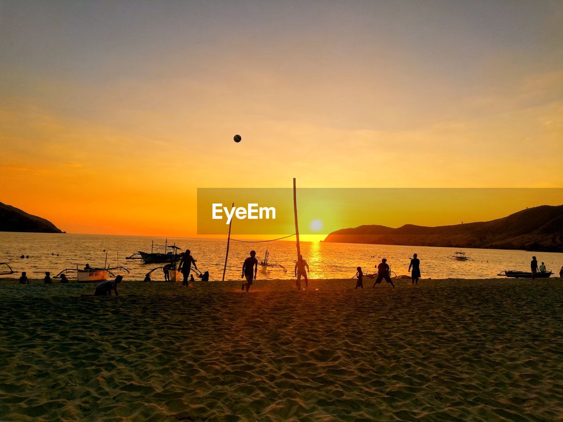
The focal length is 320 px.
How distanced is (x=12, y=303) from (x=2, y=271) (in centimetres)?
3796

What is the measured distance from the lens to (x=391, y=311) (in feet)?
41.0

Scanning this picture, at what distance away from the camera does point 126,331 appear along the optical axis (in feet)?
28.0

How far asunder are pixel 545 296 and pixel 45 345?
850 inches

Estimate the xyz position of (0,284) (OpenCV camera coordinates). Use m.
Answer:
(-18.69, 4.87, 21.00)

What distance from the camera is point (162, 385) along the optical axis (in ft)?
18.1

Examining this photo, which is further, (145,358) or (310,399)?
(145,358)

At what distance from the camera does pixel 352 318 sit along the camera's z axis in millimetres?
11047

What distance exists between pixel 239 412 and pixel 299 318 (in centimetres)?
635

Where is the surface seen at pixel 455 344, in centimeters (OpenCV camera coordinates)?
(451, 346, 818)

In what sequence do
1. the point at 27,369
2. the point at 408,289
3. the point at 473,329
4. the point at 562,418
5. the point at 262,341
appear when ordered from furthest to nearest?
1. the point at 408,289
2. the point at 473,329
3. the point at 262,341
4. the point at 27,369
5. the point at 562,418

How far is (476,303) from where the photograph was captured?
47.5ft

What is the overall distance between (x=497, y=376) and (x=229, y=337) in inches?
238

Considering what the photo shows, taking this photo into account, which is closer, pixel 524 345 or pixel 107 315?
pixel 524 345

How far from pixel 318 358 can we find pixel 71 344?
5711 mm

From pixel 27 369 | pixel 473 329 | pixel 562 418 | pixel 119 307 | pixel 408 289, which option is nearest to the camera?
pixel 562 418

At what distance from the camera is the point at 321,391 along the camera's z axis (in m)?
5.49

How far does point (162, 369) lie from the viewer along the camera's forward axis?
20.4 ft

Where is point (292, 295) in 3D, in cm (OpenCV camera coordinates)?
(61, 456, 1708)

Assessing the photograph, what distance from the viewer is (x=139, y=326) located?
29.9 ft

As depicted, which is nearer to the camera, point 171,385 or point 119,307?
point 171,385

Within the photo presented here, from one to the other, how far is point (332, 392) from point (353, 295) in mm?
12472

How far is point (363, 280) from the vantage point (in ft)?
90.0
